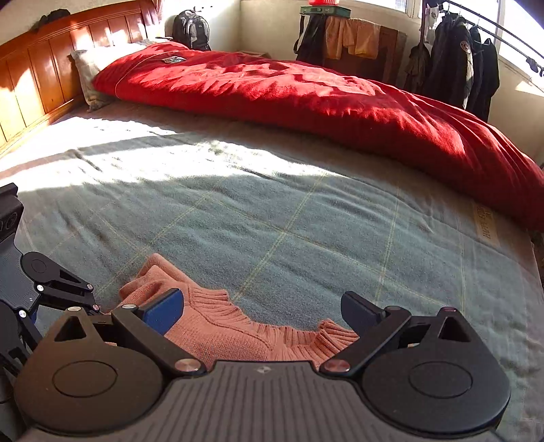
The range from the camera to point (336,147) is 0.564 m.
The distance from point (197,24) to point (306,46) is 0.818 m.
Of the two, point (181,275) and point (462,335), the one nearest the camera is point (462,335).
